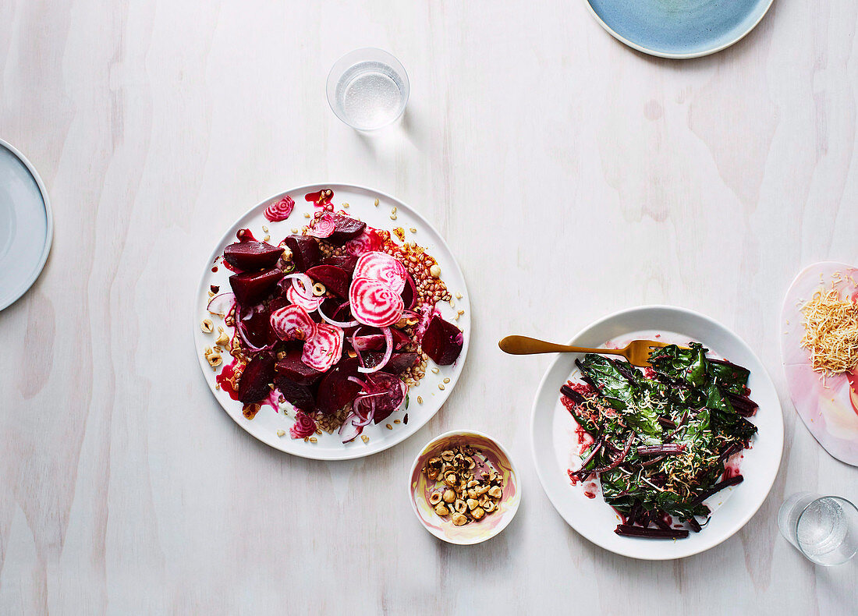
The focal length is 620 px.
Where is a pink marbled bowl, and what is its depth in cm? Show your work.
Pixel: (427, 486)
Opposite edges: (458, 430), (470, 545)
Span in the image = √((470 - 458)² + (545 - 430)²) = 116 px
Real span ≈ 11.6 cm
Depth = focal length · real span / span in the image = 620 · 11.6 / 116 = 62.0 cm
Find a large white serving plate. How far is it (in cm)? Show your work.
Pixel: (427, 384)
Opposite edges: (340, 184), (340, 459)
Span in the image = 459 - 184 = 275 px
Real span ≈ 28.0 cm
Depth = focal length · real span / span in the image = 620 · 28.0 / 275 = 63.1 cm
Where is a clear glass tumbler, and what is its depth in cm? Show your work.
Pixel: (368, 88)
Opposite edges: (331, 69), (404, 108)
Span in the image = √((404 - 331)² + (108 - 69)²) = 83 px
Real span ≈ 8.6 cm
Depth = focal length · real span / span in the image = 620 · 8.6 / 83 = 64.2 cm
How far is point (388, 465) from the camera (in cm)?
64.6
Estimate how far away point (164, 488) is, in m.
0.658
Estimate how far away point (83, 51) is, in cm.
66.4
